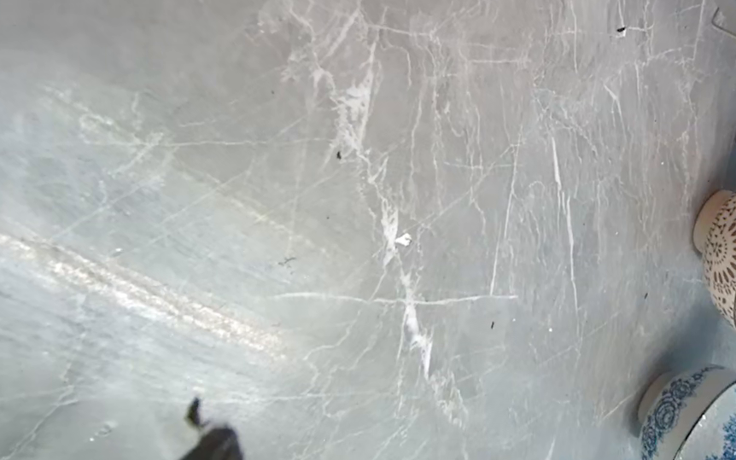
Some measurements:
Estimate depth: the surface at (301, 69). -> Estimated at 22.0 cm.
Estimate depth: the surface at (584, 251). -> Estimated at 33.8 cm.
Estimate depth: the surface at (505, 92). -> Estimated at 26.0 cm.
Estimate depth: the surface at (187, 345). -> Estimated at 25.6 cm.
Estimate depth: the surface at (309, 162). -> Estimated at 23.9 cm.
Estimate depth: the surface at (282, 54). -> Estimated at 21.5 cm.
